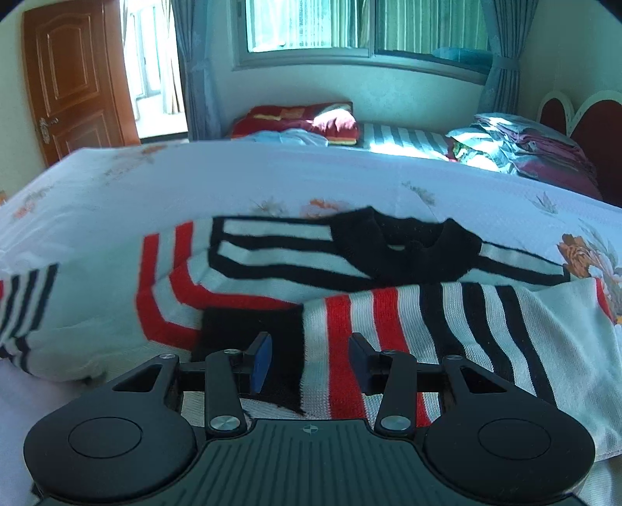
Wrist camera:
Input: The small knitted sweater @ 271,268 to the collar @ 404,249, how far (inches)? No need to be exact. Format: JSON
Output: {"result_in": 5}
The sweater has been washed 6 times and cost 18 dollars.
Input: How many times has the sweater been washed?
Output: 6 times
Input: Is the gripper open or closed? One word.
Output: Open
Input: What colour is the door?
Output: The door is brown.
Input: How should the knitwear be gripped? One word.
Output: Gently
